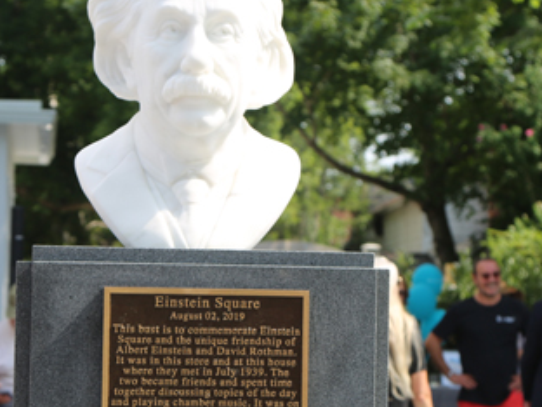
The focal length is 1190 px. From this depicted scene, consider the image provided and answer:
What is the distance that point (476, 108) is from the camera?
2383cm

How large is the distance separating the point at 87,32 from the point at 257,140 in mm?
17284

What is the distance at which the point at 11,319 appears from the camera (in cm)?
819

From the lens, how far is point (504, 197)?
2492 centimetres

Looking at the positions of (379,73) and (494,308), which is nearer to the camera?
(494,308)

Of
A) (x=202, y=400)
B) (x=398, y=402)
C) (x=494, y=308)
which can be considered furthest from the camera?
(x=494, y=308)

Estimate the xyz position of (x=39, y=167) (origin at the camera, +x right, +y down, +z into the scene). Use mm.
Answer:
(-4942, -756, 25476)

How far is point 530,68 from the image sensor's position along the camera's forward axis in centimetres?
2334

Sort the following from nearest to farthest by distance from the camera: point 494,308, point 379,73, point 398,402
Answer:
1. point 398,402
2. point 494,308
3. point 379,73

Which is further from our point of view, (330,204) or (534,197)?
(330,204)

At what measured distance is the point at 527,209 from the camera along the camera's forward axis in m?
24.9

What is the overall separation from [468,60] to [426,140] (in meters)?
2.04

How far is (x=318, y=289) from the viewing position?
4085 millimetres

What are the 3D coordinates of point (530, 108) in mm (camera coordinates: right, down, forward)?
(4986, -1813, 23067)

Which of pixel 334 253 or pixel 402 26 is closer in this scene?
pixel 334 253

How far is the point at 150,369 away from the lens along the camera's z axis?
13.1ft

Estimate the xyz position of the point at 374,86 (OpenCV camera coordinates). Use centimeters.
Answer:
(186, -210, 2159)

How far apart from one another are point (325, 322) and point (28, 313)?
1013mm

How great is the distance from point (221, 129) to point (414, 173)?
856 inches

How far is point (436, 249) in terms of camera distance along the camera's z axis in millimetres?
26957

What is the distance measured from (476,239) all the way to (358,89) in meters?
8.75

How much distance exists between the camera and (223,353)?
4026 mm

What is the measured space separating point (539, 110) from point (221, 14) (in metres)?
19.6
